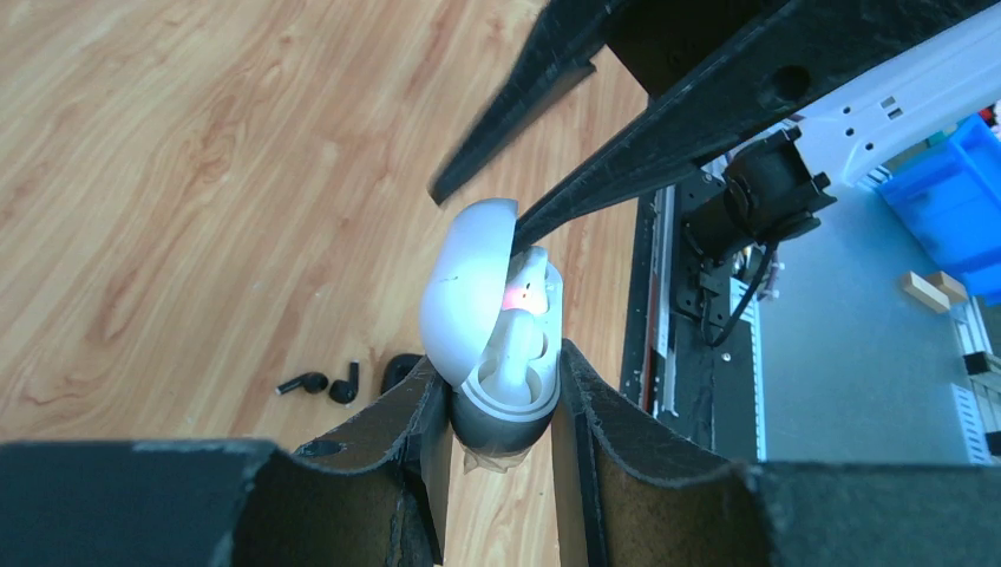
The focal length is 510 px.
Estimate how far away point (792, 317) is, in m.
0.577
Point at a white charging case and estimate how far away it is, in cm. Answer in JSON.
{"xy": [491, 304], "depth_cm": 10.5}
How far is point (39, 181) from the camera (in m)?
0.319
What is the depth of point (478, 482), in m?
0.360
